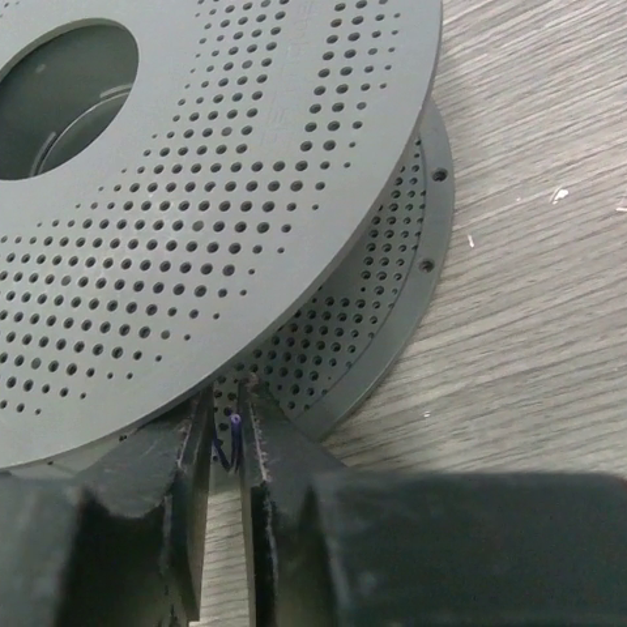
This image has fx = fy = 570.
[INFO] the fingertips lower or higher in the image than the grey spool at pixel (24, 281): lower
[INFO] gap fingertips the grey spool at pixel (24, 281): 0.056 metres
